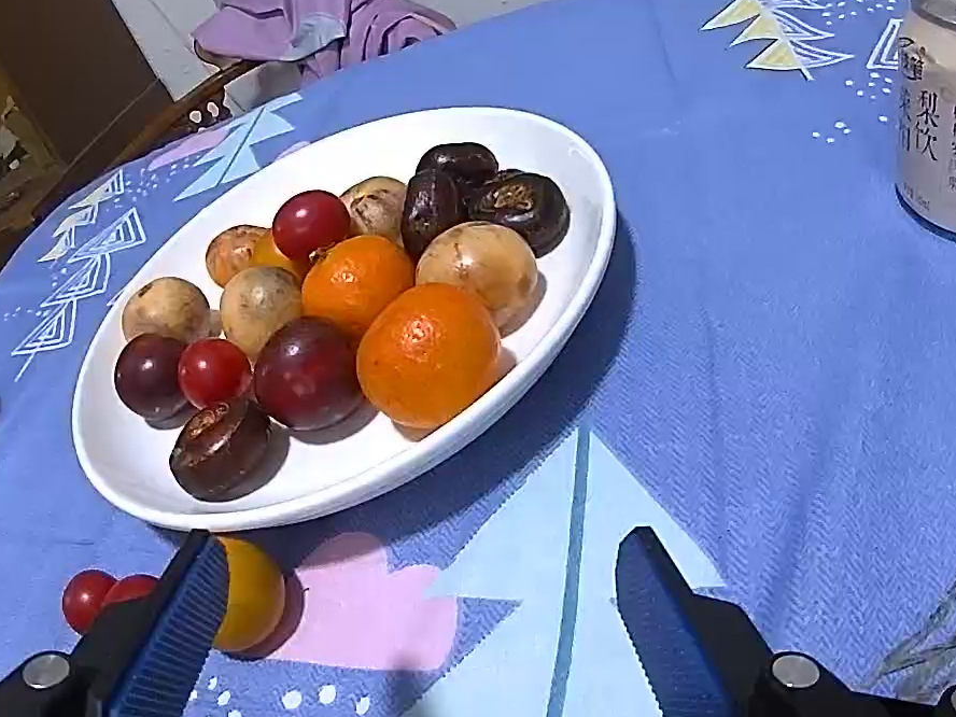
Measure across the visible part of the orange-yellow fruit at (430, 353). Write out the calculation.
Physical size ≈ 4.6 cm
Edges: (376, 408), (481, 303)
Size in the image = √((481 − 376)² + (408 − 303)²) = 148 px
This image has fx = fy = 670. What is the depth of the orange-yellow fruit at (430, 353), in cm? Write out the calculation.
Depth = focal length × physical size ÷ size in the image = 670 × 4.6 ÷ 148 = 20.8 cm
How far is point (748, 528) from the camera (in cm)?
16.7
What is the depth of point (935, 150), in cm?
18.2
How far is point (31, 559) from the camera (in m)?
0.269
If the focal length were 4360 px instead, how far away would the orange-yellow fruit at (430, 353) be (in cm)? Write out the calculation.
Depth = focal length × physical size ÷ size in the image = 4360 × 4.6 ÷ 148 = 135.5 cm
